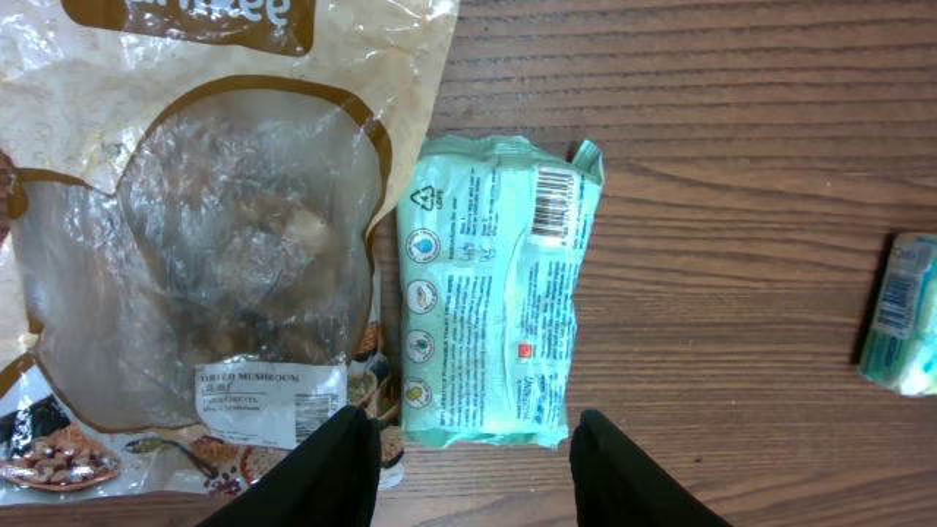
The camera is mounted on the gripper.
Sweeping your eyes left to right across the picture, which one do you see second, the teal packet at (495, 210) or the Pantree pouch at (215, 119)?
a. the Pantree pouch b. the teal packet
b
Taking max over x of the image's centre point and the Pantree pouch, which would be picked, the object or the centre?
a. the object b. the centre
b
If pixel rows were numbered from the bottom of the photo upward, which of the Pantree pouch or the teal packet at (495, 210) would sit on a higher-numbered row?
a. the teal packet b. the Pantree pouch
b
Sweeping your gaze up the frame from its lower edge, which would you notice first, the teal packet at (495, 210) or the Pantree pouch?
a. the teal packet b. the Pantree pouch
a
